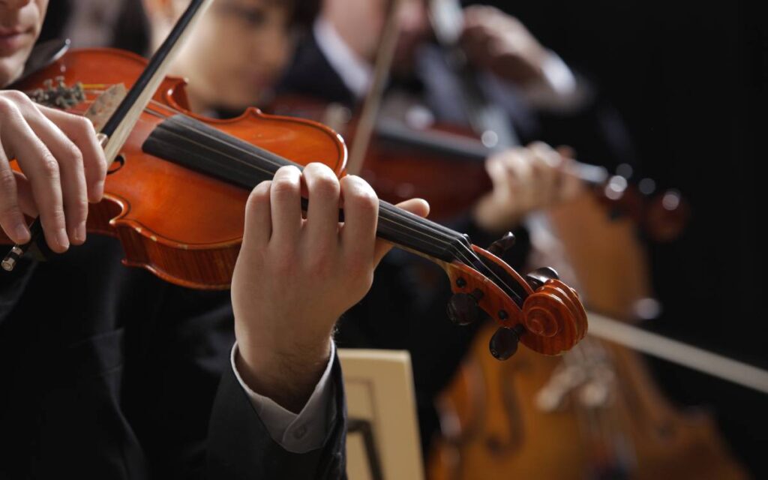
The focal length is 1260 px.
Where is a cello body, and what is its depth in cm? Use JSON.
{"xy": [577, 389], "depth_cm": 173.8}
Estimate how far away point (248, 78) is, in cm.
144.4
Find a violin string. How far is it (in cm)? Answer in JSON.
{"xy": [405, 216], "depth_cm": 80.3}
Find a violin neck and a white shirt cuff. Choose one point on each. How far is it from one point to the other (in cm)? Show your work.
Violin neck: pixel (264, 167), depth ≈ 84.2 cm
White shirt cuff: pixel (295, 423), depth ≈ 84.3 cm
Gap in the image plane ≈ 17.2 cm
Depth gap = 84.3 - 84.2 = 0.1 cm
Straight-line distance = √(gap in the image plane² + depth gap²) = √(17.2² + 0.1²) = 17.2 cm
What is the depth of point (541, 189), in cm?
158.3
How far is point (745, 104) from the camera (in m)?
2.325
